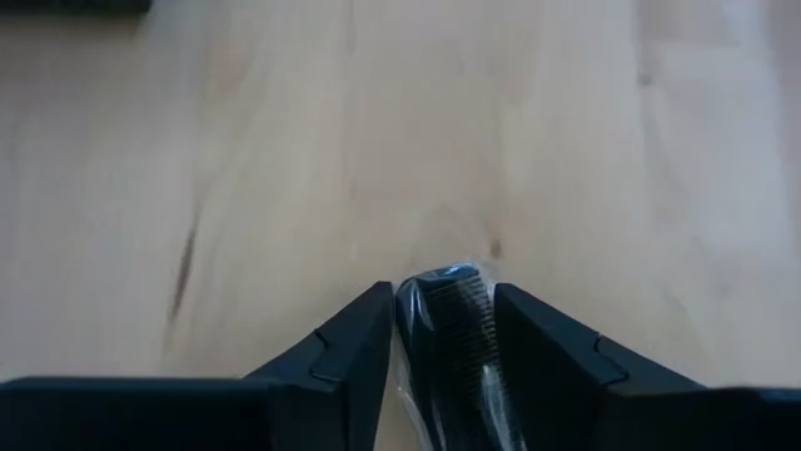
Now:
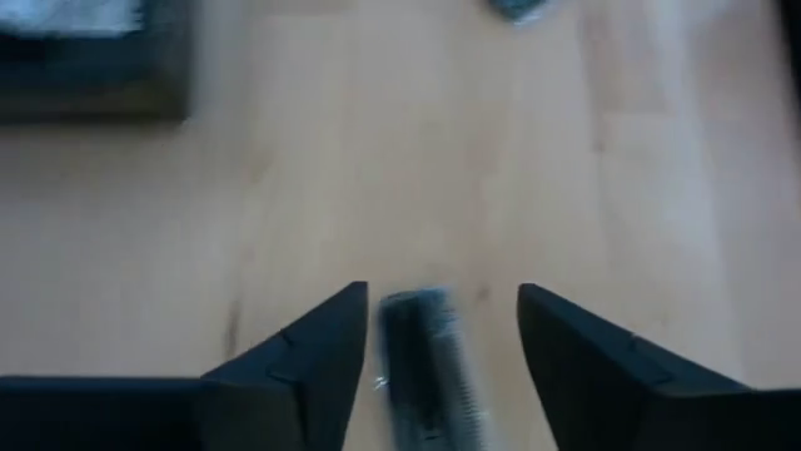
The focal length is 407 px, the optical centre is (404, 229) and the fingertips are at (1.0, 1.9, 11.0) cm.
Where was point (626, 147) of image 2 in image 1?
[679, 81]
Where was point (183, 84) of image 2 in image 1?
out of view
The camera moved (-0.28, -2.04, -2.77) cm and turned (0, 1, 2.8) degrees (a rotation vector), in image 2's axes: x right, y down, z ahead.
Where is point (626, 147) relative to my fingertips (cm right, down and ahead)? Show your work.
Match in image 1: (679, 81)
Lens distortion: small
Corrected for the turn = (679, 81) rotated by (0, -1, -2.8) degrees = (661, 70)
Disparity in y = 70 - 147 = -77 px
Pixels from centre = 70 - 229 = -159 px
Depth = (focal length · move down - pixels from centre · move ahead) / disparity = (407 · (-2.04) - (-159) · (-2.77)) / (-77) = (-830.28 - 440.43) / (-77) = -1270.71 / (-77) = 16.5 cm
Right of the camera = (x - centre x) · depth / focal length = (626 - 404) · 16.5 / 407 = 9.0 cm
Down from the camera = (y - centre y) · depth / focal length = (147 - 229) · 16.5 / 407 = -3.3 cm
From the fingertips = (right, down, depth) - fingertips = (9.0, -3.3, 16.5) - (1.0, 1.9, 11.0) = (8.0, -5.2, 5.5) cm
Is that point where the fingertips would close? no
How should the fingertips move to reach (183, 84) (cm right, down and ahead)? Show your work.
Match in image 1: out of view, so can't triangulate
Depth by eye ≈ 14.4 cm
Right of the camera = (x - centre x) · depth / focal length = (183 - 404) · 14.4 / 407 = -7.8 cm
Down from the camera = (y - centre y) · depth / focal length = (84 - 229) · 14.4 / 407 = -5.1 cm
From the fingertips = (right, down, depth) - fingertips = (-7.8, -5.1, 14.4) - (1.0, 1.9, 11.0) = (-8.8, -7.0, 3.4) cm
Is that point where the fingertips would close? no
